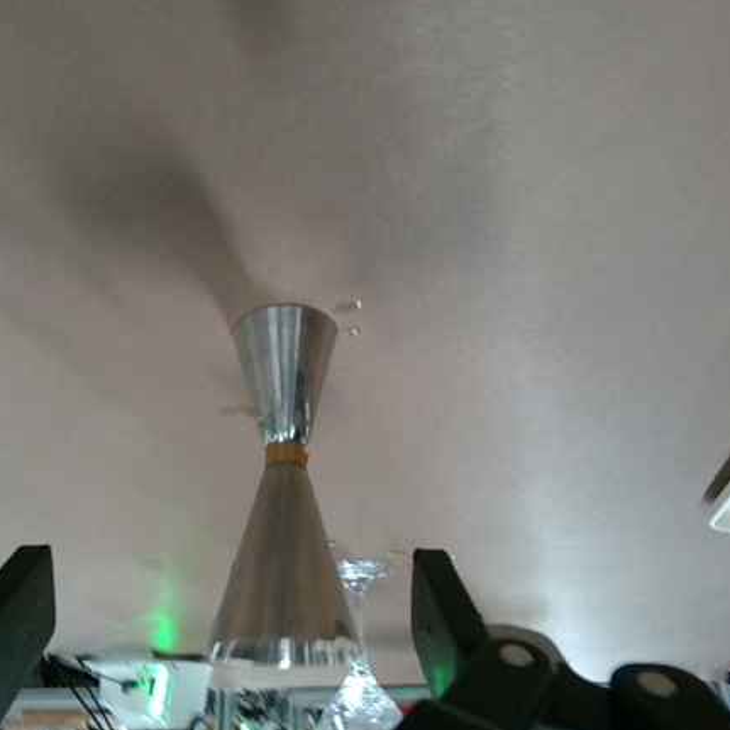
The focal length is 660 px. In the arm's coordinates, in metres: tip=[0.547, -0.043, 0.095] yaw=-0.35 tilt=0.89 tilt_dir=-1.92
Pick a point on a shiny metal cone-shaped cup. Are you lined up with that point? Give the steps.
Shiny metal cone-shaped cup: pixel (285, 615)
Spot straight below the gripper: (237, 269)
Offset right in the picture ≈ 0.013 m
Offset up in the picture ≈ -0.015 m
Picture right, in the arm's axes = (cos(yaw), sin(yaw)) = (cos(-0.35), sin(-0.35)) = (0.939, -0.343)
Picture up, in the arm's axes = (-sin(yaw), cos(yaw)) = (0.343, 0.939)
Move = offset right × picture right + offset up × picture up = 0.013 × (0.939, -0.343) + (-0.015) × (0.343, 0.939) = (0.007, -0.019) m
New position = tip + move = (0.547, -0.043) + (0.007, -0.019) = (0.554, -0.062) m
Length of the move = √(0.007² + (-0.019)²) = 0.02025 m
Lined up (within 0.02 m)? 0.02025 ≥ 0.02, so no
